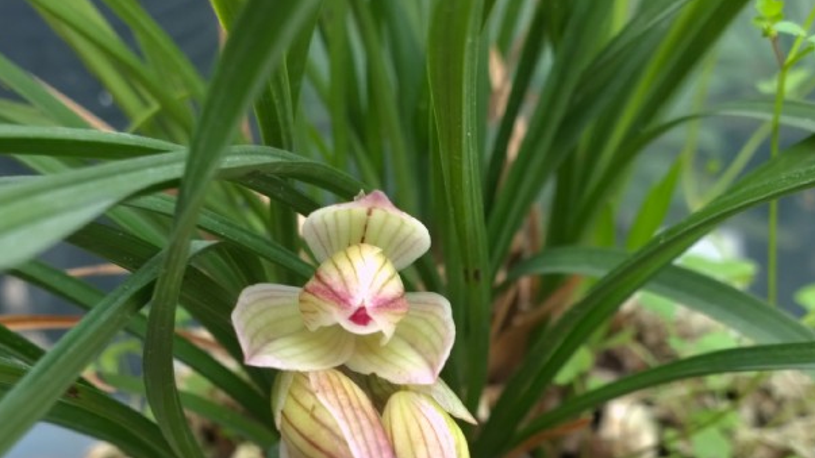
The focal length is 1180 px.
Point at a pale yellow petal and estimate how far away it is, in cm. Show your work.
Position in the image: (366, 230)
Edges: (303, 224), (429, 235)
Apparent span = √((429 − 303)² + (235 − 224)²) = 126 px
Real span ≈ 2.1 cm
Distance = focal length × real span / apparent span = 1180 × 2.1 / 126 = 19.7 cm
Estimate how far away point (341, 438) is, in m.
0.19
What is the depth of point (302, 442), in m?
0.19
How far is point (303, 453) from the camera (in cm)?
19.3
